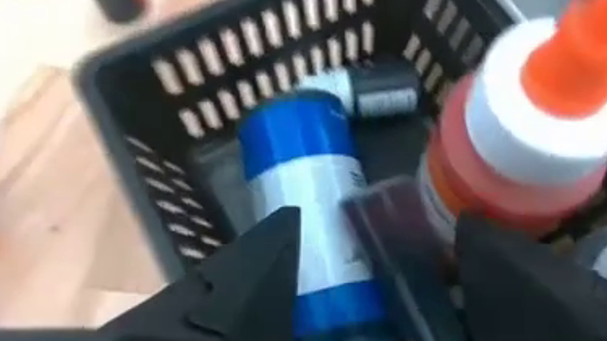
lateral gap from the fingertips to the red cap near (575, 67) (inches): right: 1.0
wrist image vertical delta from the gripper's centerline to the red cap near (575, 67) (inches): up: 1.5
